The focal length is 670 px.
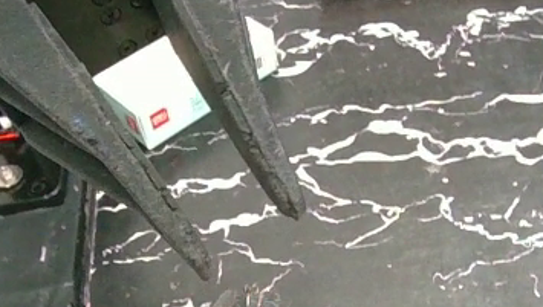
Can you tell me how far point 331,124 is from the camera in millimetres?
432

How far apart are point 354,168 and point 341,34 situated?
140mm

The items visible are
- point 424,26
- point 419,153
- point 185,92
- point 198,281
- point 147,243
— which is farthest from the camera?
point 424,26

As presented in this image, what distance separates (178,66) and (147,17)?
23.9 cm

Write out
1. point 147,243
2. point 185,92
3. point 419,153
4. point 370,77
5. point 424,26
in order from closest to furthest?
point 147,243 < point 419,153 < point 185,92 < point 370,77 < point 424,26

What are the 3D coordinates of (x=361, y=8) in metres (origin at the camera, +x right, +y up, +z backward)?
(0.070, 0.110, -0.523)

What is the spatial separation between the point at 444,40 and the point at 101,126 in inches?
14.68

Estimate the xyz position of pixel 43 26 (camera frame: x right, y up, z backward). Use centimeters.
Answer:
(-4.9, 2.7, -14.8)

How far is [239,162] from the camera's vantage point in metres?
0.416

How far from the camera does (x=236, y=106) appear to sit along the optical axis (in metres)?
0.163

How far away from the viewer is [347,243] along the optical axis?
1.181 ft

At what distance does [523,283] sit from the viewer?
0.328 m

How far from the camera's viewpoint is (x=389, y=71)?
46.4cm

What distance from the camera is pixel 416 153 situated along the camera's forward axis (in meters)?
0.404

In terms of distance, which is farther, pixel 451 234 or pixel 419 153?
pixel 419 153

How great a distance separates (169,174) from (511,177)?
205mm

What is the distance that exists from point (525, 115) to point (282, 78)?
0.537 feet

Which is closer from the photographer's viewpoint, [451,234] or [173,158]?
[451,234]

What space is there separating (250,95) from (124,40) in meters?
0.062

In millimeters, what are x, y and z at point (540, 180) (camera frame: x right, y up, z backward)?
(154, -16, -376)

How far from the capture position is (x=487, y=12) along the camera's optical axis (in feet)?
1.639

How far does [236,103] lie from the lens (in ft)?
0.534

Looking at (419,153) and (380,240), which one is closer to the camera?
(380,240)
